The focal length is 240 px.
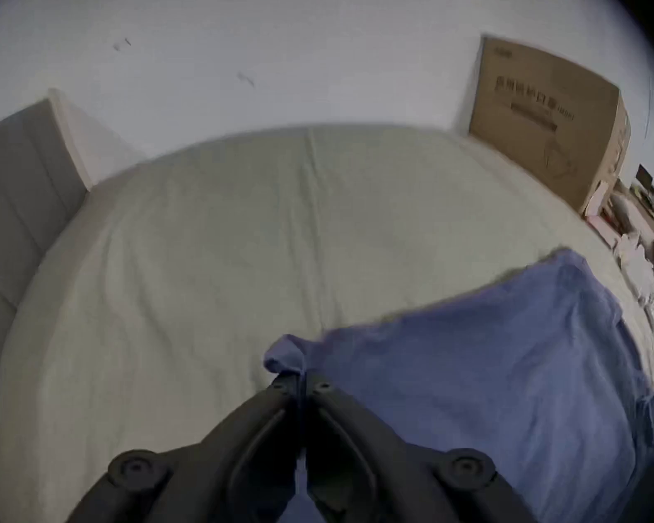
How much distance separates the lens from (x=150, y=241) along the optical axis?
0.277 metres

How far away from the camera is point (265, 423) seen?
63mm

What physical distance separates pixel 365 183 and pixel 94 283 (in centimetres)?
45.4

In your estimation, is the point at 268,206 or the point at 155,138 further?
the point at 155,138

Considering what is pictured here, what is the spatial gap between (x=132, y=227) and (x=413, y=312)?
43.2 cm

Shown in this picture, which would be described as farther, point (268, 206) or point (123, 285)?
point (268, 206)

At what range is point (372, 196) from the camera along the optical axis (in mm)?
357

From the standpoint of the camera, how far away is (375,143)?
56.3 cm

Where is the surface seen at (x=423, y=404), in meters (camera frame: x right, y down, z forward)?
(0.080, 0.111, 0.155)

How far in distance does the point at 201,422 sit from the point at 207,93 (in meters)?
0.749

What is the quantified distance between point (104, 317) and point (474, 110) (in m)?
1.323

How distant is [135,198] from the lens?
37.7 cm

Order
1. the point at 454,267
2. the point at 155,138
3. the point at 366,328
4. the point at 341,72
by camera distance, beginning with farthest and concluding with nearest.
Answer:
the point at 341,72 > the point at 155,138 > the point at 454,267 > the point at 366,328

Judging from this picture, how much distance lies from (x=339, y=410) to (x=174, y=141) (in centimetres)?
78.9

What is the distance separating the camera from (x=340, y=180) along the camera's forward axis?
39.2cm

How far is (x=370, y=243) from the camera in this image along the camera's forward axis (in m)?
0.279

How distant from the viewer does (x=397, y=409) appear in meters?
0.153

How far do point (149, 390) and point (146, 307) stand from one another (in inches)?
3.79

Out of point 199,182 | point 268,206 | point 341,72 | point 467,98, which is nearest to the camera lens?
point 268,206

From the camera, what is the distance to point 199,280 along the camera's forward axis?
0.231 metres

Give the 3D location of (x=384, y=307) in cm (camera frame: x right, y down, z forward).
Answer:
(5.5, 4.3, 21.7)

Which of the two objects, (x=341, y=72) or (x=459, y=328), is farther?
(x=341, y=72)

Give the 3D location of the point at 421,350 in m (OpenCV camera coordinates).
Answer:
(0.084, 0.077, 0.188)
